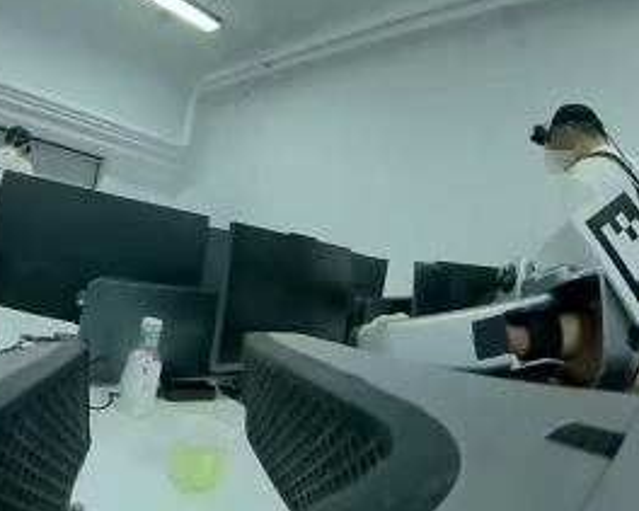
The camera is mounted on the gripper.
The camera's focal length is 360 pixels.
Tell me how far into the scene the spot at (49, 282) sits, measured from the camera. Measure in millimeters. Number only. 762
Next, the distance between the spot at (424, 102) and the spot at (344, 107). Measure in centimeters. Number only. 65
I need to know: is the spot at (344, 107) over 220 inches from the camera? nope
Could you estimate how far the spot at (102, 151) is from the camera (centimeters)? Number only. 315
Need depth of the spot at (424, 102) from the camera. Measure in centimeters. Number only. 260
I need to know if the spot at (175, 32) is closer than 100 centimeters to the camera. nope
